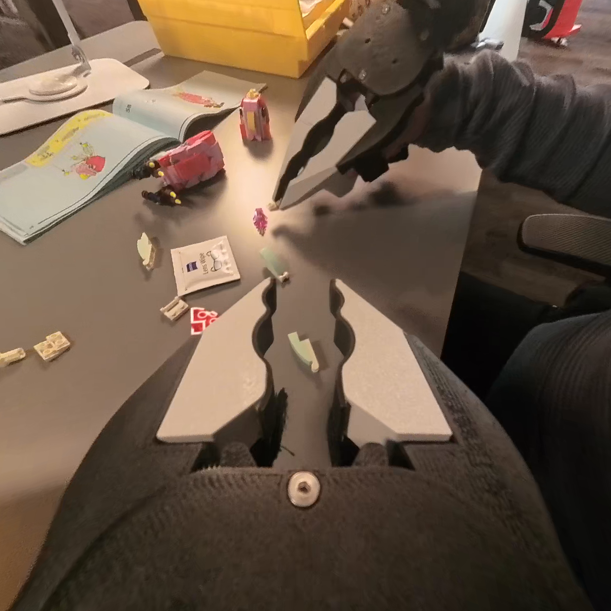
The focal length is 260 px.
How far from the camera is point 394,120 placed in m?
0.187

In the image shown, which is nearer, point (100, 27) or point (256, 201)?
point (256, 201)

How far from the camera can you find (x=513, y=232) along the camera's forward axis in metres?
1.192

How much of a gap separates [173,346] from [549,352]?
0.996 ft

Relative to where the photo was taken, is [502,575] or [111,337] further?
[111,337]

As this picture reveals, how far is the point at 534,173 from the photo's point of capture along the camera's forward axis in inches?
9.33

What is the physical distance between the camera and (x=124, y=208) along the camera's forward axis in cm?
26.7

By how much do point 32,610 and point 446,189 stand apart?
35.6cm

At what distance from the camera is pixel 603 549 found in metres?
0.132

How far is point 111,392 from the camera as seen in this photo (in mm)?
173

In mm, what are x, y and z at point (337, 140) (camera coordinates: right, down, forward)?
(24, -128, 209)

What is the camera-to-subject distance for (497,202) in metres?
1.303

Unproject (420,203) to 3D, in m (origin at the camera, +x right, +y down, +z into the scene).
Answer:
(0.118, -0.104, 0.273)

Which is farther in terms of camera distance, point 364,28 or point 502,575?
point 364,28

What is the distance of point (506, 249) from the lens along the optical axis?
1.141 metres

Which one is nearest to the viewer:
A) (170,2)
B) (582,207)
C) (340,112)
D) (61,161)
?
(340,112)

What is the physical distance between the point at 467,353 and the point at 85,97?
61.0 centimetres

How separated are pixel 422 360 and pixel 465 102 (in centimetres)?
24.3

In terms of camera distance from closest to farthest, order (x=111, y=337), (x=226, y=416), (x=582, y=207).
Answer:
(x=226, y=416) → (x=111, y=337) → (x=582, y=207)

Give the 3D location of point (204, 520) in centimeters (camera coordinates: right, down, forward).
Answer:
(-1.8, 3.7, 4.6)

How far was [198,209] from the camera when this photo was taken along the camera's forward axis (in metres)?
0.267

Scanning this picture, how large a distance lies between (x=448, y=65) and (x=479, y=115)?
0.151ft

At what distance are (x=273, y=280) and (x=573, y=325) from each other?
278 mm
